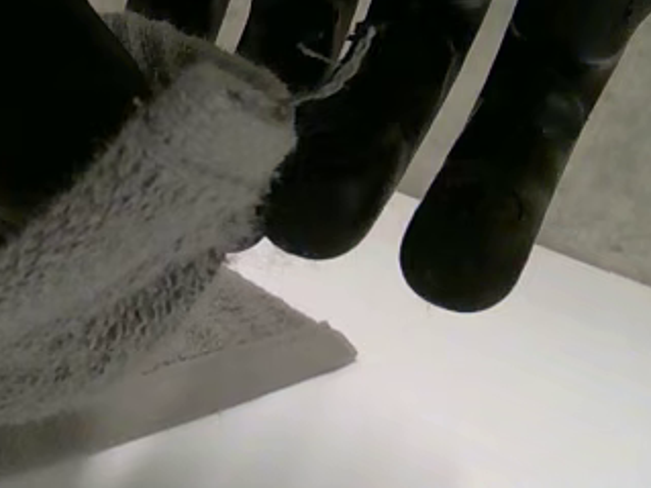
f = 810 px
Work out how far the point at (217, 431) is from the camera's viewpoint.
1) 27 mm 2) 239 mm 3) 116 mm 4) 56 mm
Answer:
2
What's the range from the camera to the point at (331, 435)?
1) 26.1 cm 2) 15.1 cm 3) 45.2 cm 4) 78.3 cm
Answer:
1
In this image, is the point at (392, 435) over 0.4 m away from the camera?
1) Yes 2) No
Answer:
2
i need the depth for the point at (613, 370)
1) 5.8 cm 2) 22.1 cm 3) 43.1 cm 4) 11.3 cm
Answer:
3
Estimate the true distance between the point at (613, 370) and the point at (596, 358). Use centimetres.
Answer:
1.2 cm
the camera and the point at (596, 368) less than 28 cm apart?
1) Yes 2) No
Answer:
2
